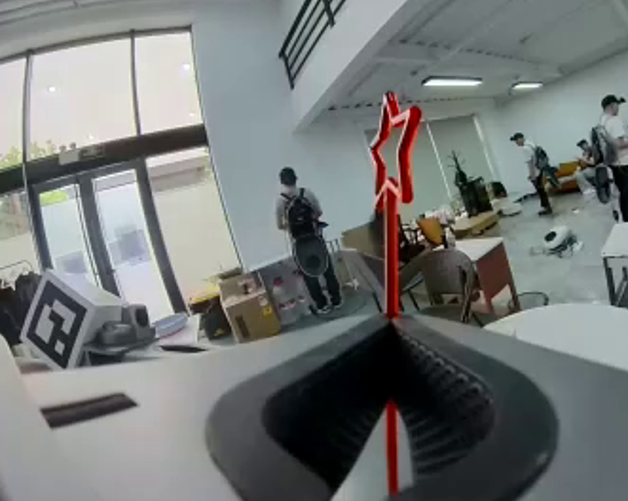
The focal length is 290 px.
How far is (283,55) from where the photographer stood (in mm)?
3937

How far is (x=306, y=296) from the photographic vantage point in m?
3.788

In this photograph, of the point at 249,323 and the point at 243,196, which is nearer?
the point at 249,323

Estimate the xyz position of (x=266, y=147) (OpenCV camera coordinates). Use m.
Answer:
(-0.744, -1.474, 4.101)

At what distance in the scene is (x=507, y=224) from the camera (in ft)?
14.854

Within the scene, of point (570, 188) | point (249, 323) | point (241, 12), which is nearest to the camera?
point (249, 323)

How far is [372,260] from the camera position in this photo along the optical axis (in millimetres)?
1994

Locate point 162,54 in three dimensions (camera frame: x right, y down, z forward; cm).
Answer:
(-255.0, -278.5, 372.1)

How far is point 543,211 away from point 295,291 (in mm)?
4728

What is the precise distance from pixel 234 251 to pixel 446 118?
15.877 feet

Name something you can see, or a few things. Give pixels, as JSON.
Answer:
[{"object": "thin red star stick", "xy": [395, 154]}]

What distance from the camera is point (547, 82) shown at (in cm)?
384.0

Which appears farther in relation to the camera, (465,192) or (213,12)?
(465,192)

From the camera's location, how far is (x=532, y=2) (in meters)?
1.644

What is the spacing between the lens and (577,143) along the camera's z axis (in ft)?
12.440

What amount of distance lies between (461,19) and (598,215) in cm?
361.8

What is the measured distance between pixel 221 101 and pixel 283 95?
95.2cm

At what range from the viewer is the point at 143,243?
388.5 cm
